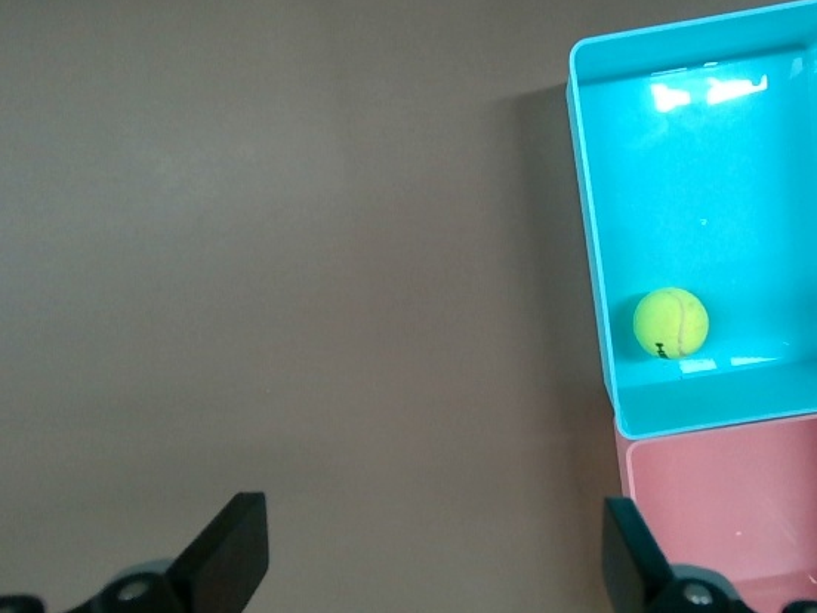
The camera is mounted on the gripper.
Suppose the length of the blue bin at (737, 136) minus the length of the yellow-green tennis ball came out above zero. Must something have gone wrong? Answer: no
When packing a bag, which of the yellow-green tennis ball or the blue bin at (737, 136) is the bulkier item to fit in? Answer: the blue bin
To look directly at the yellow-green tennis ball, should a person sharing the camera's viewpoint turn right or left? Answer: right
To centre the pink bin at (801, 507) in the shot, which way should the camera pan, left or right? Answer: right
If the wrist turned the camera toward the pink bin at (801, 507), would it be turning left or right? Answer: right
